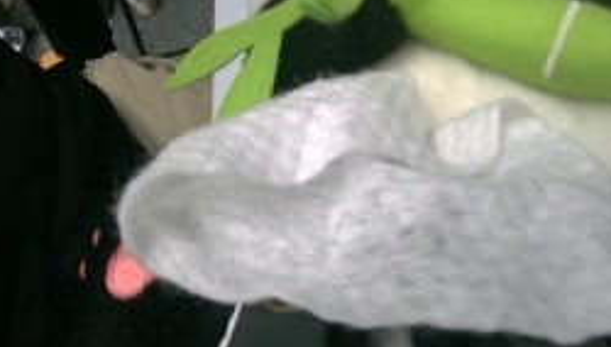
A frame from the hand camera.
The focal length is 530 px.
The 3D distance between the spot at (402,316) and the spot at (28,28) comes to 1513 millimeters.
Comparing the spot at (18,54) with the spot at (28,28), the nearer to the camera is the spot at (18,54).
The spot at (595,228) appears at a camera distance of 78 millimeters.
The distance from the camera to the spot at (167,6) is 1281 millimeters.
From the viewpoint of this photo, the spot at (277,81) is 119 millimeters away.
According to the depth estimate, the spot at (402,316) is 74 millimeters from the camera.
